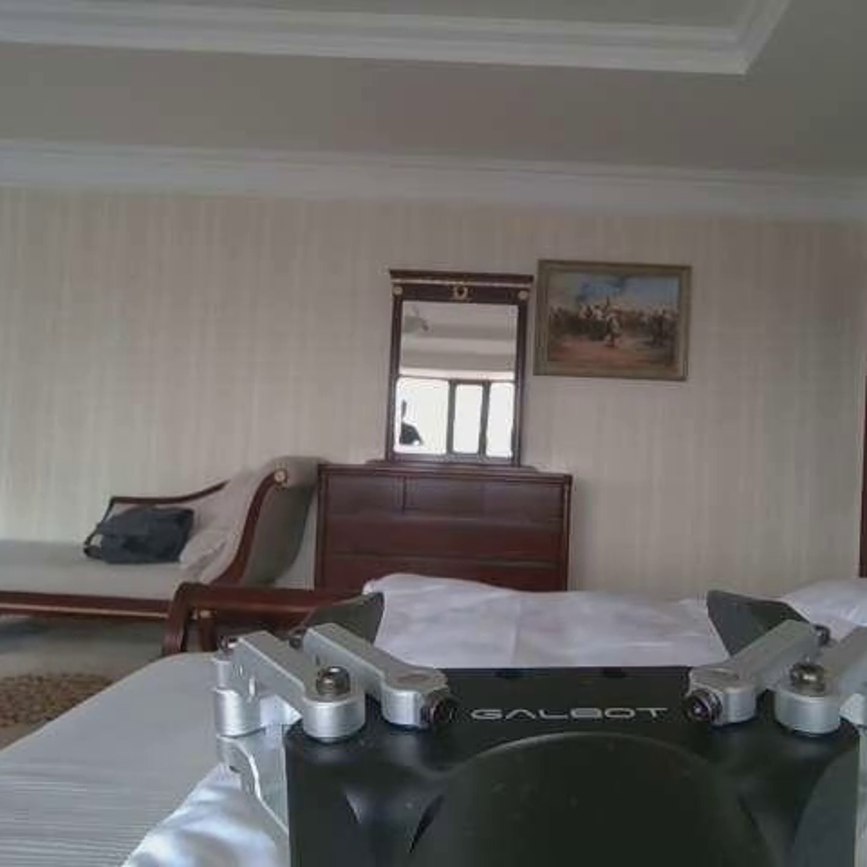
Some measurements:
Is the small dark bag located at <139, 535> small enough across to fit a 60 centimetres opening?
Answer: yes
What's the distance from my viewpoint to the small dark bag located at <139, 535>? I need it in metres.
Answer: 3.128
